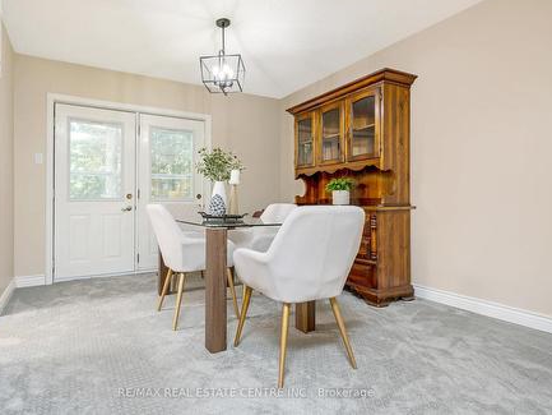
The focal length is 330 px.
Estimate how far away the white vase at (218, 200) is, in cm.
248.4
